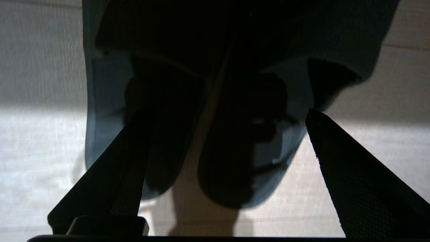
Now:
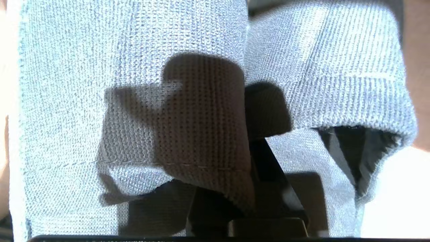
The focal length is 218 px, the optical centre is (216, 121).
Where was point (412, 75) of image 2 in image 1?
out of view
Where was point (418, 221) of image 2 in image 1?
out of view
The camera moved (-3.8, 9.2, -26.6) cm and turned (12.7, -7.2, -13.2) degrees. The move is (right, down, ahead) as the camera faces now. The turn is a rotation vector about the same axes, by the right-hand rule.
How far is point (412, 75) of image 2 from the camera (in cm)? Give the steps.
Match in image 1: out of view, so can't triangulate
Depth ~ 42.6 cm
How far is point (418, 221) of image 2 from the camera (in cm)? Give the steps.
Match in image 1: out of view, so can't triangulate
Depth ~ 48.3 cm
